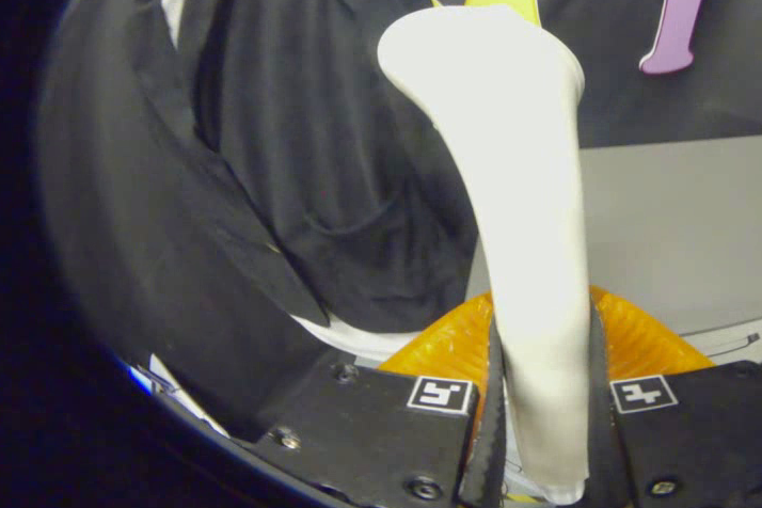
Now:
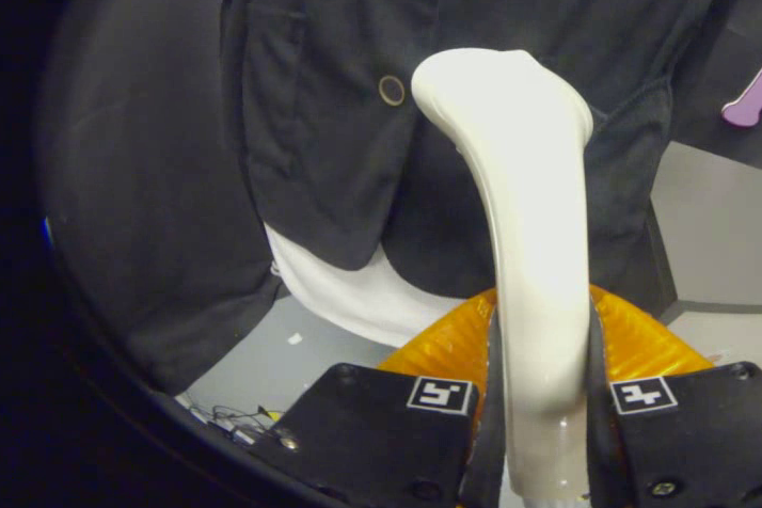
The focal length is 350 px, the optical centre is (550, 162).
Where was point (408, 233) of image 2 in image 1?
[343, 303]
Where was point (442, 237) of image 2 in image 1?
[359, 302]
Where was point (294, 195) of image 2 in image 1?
[286, 295]
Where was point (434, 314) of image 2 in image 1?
[396, 340]
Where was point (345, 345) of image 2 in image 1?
hidden
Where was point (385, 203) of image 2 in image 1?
[319, 293]
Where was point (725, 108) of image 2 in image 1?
[642, 63]
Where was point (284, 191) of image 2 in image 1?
[281, 294]
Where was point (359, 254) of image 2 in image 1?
[331, 318]
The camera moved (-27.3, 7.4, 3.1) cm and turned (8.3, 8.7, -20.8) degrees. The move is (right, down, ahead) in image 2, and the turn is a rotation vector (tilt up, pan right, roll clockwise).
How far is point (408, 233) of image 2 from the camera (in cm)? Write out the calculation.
Same point in image 1: (343, 303)
Lens distortion: too large to triangulate
Estimated depth ≈ 25.7 cm
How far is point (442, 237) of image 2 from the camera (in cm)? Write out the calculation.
Same point in image 1: (359, 302)
Lens distortion: too large to triangulate
Estimated depth ≈ 26.2 cm
